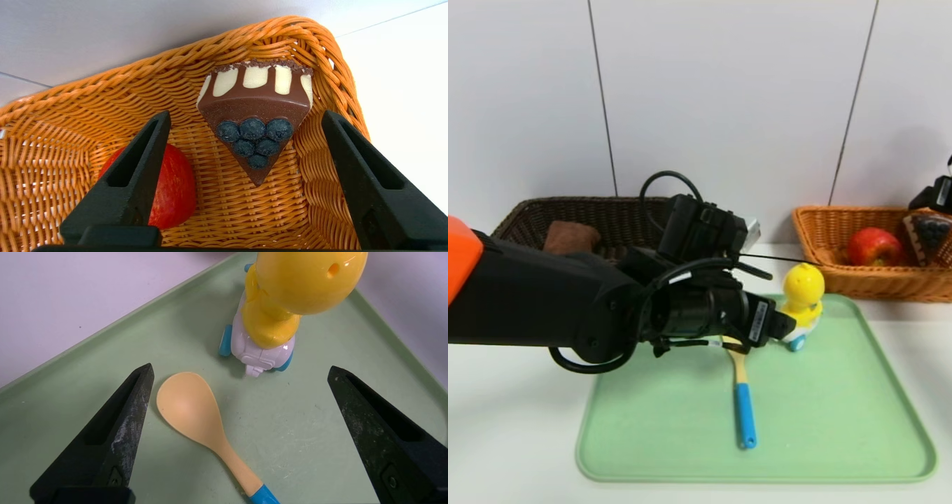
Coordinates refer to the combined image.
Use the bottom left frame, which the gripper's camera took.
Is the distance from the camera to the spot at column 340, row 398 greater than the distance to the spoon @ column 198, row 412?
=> No.
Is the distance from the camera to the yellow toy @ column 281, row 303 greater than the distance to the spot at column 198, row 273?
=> No.
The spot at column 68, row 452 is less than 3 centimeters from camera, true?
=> No.
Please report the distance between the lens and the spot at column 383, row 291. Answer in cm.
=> Around 25.4 centimeters.
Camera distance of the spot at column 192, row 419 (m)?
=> The depth is 0.176 meters.
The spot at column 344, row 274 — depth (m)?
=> Roughly 0.105 meters.
